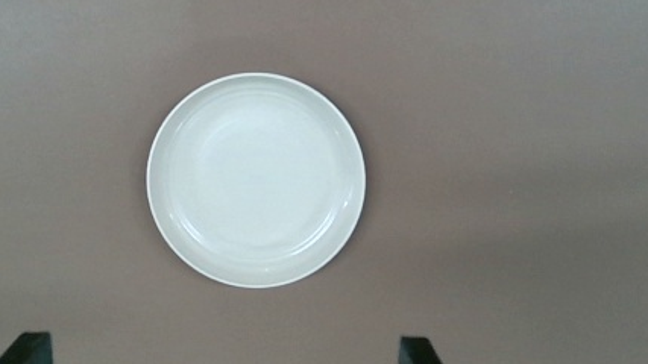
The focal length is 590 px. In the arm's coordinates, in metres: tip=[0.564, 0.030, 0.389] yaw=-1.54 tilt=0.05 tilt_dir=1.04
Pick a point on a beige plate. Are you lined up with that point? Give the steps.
Beige plate: pixel (254, 181)
Going straight down, the gripper lands at: (271, 162)
Gap right in the image ≈ -0.017 m
Gap up in the image ≈ -0.017 m
Image right, in the arm's axes = (cos(yaw), sin(yaw)) = (cos(-1.54), sin(-1.54)) = (0.031, -1.000)
Image up, in the arm's axes = (-sin(yaw), cos(yaw)) = (1.000, 0.031)
Move = gap right × image right + gap up × image up = -0.017 × (0.031, -1.000) + (-0.017) × (1.000, 0.031) = (-0.018, 0.016) m
Goal = tip + move = (0.564, 0.030) + (-0.018, 0.016) = (0.546, 0.046) m
Distance to move = √((-0.018)² + 0.016²) = 0.024 m
Lined up (within 0.02 m)? 0.024 ≥ 0.02, so no
